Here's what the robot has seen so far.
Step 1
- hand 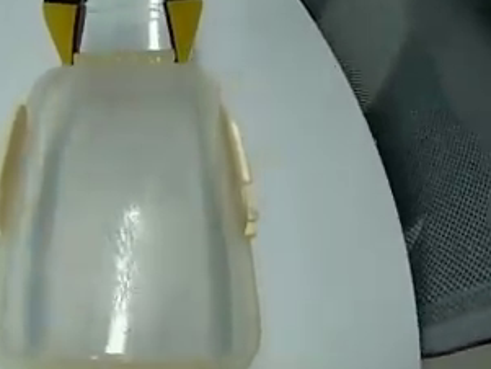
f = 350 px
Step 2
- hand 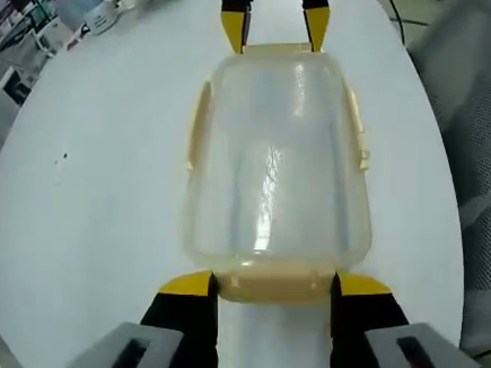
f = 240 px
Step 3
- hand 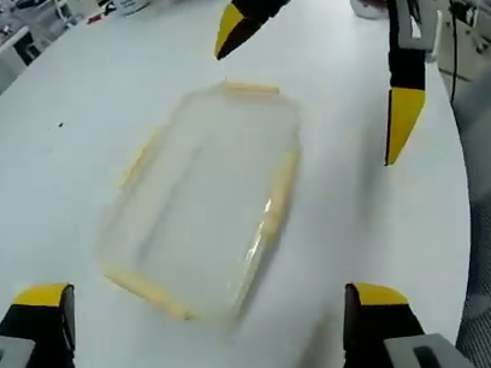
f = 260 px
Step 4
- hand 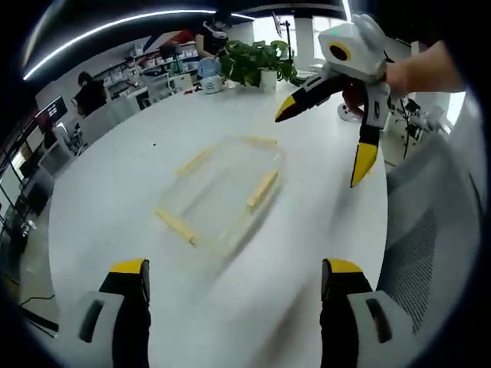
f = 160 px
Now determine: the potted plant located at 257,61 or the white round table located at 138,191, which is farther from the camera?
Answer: potted plant
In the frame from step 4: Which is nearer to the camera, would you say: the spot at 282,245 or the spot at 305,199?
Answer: spot at 282,245
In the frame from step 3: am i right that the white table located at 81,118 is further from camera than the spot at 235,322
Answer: yes
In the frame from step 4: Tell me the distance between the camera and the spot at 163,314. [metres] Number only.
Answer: 0.140
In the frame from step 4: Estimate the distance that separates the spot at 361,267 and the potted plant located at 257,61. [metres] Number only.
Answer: 0.775
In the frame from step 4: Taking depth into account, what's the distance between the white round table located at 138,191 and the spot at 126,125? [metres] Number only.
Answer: 0.660
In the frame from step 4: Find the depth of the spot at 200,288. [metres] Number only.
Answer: 0.168
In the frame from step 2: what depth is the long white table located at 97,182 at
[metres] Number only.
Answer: 0.308
